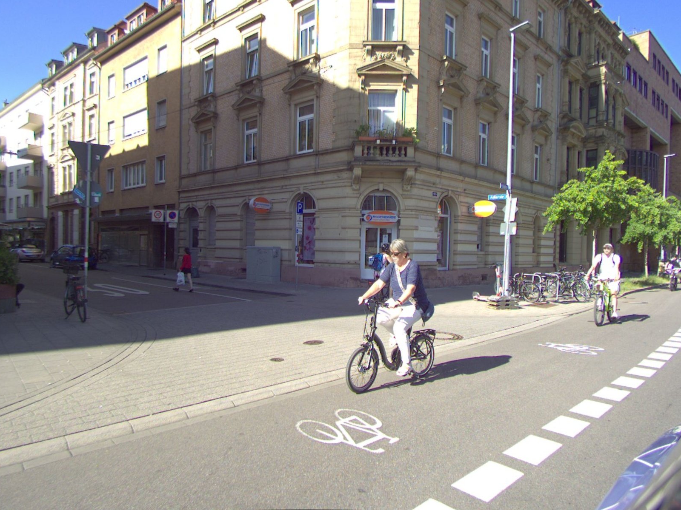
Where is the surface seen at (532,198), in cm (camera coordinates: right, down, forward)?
(1017, -291, 2330)

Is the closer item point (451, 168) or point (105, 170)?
point (451, 168)

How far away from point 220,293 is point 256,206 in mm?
4819

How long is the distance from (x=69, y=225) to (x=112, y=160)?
27.1ft

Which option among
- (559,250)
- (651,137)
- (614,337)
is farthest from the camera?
(651,137)

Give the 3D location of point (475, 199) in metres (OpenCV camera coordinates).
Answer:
(5.97, -2.37, 19.31)

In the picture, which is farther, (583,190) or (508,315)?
(583,190)

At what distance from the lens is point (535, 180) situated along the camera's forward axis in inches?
925

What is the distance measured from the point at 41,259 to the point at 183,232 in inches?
591

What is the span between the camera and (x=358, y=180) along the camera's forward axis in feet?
52.9

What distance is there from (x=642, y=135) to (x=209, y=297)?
1720 inches

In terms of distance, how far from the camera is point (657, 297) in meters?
17.3

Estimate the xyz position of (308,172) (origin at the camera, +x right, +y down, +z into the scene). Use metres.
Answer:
(-1.33, -3.27, 17.31)

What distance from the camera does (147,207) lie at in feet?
84.7

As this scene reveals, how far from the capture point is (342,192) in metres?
16.3

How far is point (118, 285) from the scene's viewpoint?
15.6 metres

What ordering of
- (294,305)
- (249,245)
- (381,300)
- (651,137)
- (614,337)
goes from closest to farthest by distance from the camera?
(381,300), (614,337), (294,305), (249,245), (651,137)

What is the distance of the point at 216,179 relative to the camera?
21.3 m

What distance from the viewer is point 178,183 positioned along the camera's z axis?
76.6ft

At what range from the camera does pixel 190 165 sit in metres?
22.7

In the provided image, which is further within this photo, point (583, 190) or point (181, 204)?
point (181, 204)

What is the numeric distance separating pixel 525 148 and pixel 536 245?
5.05 meters

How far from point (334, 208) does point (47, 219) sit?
108 feet
